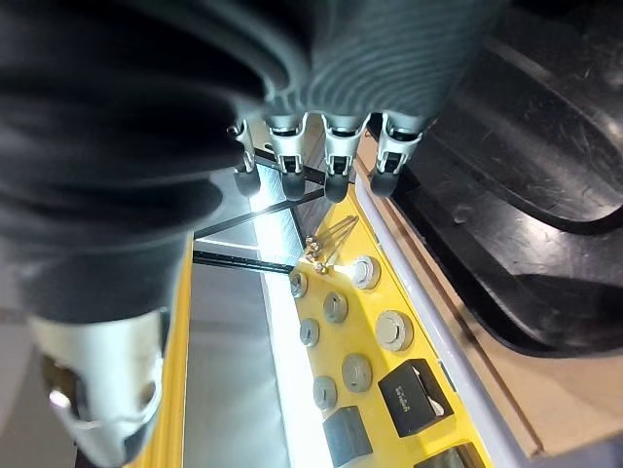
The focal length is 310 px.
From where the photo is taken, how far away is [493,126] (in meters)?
0.197

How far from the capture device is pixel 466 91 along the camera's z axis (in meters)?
0.215

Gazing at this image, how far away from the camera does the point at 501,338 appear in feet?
0.529

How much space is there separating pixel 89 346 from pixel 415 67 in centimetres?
9.9

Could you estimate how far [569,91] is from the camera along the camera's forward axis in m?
0.160

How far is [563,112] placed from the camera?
0.163 meters

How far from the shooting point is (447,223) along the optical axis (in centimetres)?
21.3

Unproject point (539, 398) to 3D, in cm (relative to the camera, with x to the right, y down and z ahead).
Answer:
(12.1, 7.4, 15.1)

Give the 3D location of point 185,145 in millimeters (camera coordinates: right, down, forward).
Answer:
(-22, -20, 61)

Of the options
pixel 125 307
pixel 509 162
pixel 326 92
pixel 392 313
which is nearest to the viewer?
pixel 125 307

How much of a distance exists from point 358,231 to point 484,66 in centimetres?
65.3

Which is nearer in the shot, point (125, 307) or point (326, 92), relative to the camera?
point (125, 307)

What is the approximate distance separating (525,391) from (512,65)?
189 mm

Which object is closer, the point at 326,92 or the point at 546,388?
the point at 326,92

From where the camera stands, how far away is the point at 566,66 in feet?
0.530

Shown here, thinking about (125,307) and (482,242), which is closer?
(125,307)

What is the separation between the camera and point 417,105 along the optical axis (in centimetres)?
9.7

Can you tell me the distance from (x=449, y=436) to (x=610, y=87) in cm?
56.0

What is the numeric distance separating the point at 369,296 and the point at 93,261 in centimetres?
74.9

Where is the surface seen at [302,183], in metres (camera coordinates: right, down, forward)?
(0.004, -0.037, 0.174)

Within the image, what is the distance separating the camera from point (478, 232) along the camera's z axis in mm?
195

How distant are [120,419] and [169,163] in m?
0.058

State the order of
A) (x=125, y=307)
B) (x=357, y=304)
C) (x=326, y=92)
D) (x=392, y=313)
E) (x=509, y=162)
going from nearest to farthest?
(x=125, y=307) → (x=326, y=92) → (x=509, y=162) → (x=392, y=313) → (x=357, y=304)
